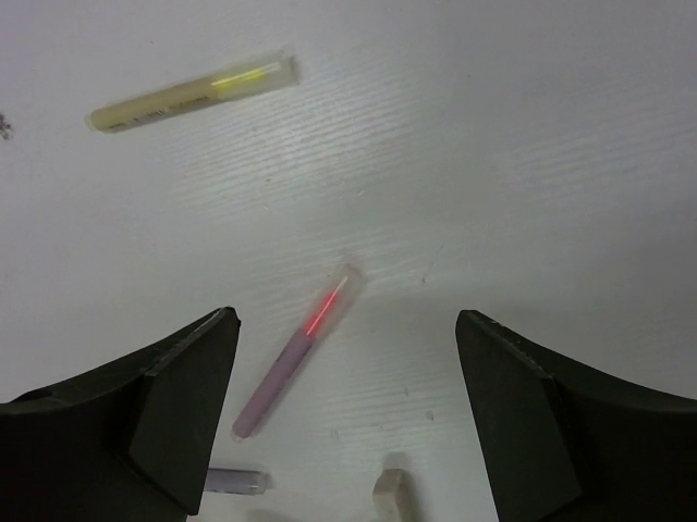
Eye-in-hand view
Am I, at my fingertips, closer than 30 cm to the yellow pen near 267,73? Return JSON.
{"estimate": true}
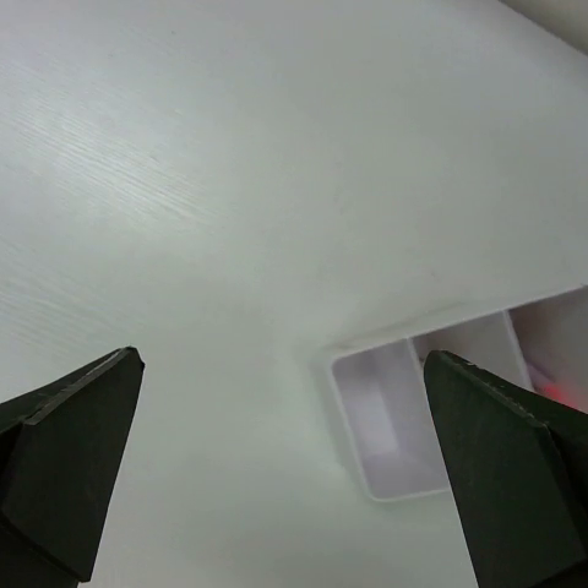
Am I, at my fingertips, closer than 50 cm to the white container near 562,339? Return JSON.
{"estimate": true}
